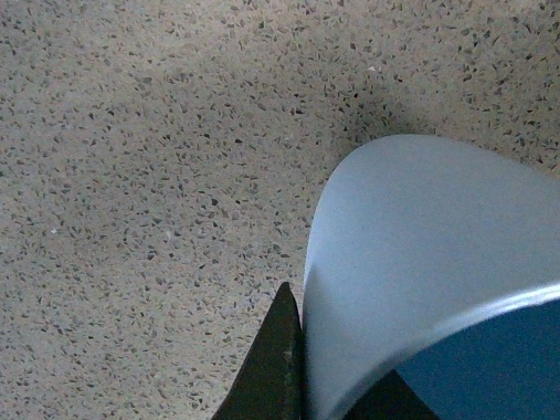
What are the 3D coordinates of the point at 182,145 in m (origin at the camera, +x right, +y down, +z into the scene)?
(-0.039, -0.026, 0.173)

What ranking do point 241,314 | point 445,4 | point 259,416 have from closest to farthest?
point 259,416
point 445,4
point 241,314

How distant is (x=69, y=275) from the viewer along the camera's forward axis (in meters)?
0.188

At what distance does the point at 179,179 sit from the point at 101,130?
0.128 feet

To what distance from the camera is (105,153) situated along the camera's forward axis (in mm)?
178

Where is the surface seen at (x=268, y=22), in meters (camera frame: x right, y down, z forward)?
(-0.004, -0.070, 0.164)

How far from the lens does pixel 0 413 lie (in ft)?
0.645

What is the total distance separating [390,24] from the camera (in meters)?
0.160

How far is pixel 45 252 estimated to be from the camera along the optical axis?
18.8cm

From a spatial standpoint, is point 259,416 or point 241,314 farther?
point 241,314

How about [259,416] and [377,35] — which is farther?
[377,35]

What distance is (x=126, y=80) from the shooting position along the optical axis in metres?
0.173

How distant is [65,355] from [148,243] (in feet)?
0.217

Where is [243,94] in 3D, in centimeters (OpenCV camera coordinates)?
(-1.4, -4.4, 16.8)

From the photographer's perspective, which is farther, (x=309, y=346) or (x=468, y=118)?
(x=468, y=118)

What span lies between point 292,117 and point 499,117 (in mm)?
75

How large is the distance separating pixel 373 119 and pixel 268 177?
4.5 cm

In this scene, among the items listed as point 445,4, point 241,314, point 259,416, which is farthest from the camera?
point 241,314

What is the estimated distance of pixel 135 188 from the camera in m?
0.178

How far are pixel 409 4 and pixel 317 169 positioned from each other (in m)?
0.067

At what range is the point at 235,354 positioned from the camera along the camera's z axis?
18.3cm

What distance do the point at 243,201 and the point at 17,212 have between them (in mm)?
102

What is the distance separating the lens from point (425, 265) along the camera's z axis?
70 millimetres
